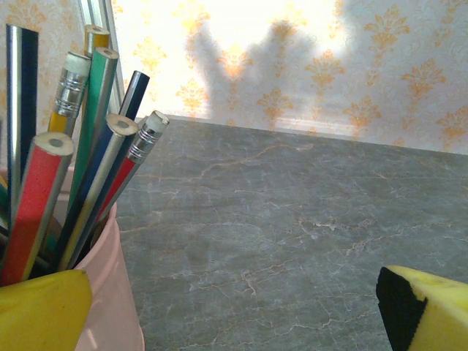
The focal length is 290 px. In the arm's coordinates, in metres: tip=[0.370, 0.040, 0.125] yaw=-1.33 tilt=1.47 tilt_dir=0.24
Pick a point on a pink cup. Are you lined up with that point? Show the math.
Pink cup: at (109, 292)
Where the gripper would land if lowered vertically: below the picture
Error right in the picture ≈ -0.050 m
Error up in the picture ≈ 0.013 m
Picture right, in the arm's axes = (cos(yaw), sin(yaw)) = (cos(-1.33), sin(-1.33)) = (0.238, -0.971)
Picture up, in the arm's axes = (-sin(yaw), cos(yaw)) = (0.971, 0.238)
Move = error right × picture right + error up × picture up = -0.050 × (0.238, -0.971) + 0.013 × (0.971, 0.238) = (0.001, 0.052) m
New position = tip + move = (0.370, 0.040) + (0.001, 0.052) = (0.371, 0.092) m
Distance to move = √(0.001² + 0.052²) = 0.052 m
Lined up (within 0.02 m)? 0.052 ≥ 0.02, so no
